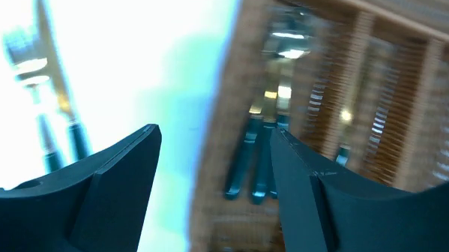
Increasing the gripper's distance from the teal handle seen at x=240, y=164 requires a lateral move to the left.
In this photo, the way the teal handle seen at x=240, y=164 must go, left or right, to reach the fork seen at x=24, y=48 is left.
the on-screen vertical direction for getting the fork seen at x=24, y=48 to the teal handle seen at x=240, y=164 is down
